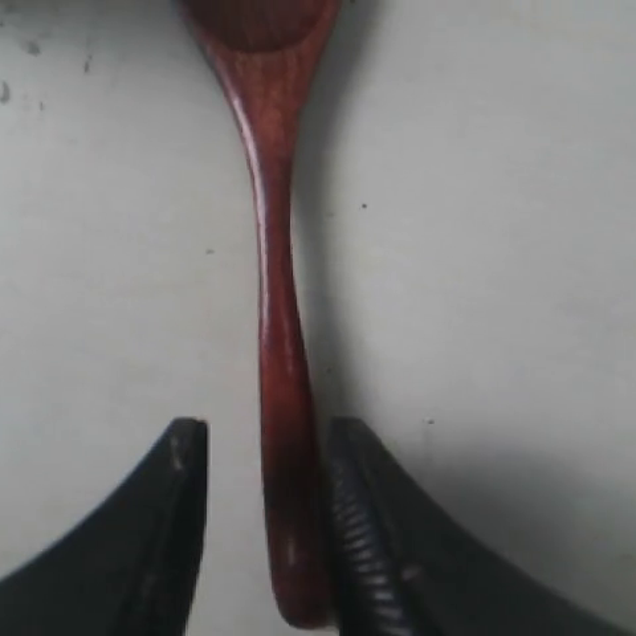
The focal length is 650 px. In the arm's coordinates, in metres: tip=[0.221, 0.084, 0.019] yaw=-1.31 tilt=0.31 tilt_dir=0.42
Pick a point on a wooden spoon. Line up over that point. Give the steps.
Wooden spoon: pixel (263, 45)
Where the gripper would land: (275, 429)
Gap right in the image ≈ -0.004 m
Gap up in the image ≈ 0.084 m
Image right, in the arm's axes = (cos(yaw), sin(yaw)) = (cos(-1.31), sin(-1.31)) = (0.258, -0.966)
Image up, in the arm's axes = (-sin(yaw), cos(yaw)) = (0.966, 0.258)
Move = gap right × image right + gap up × image up = -0.004 × (0.258, -0.966) + 0.084 × (0.966, 0.258) = (0.080, 0.026) m
Target = tip + move = (0.221, 0.084) + (0.080, 0.026) = (0.301, 0.110) m
Distance to move = √(0.080² + 0.026²) = 0.084 m
Lined up to begin with (within 0.02 m)? 0.084 ≥ 0.02, so no
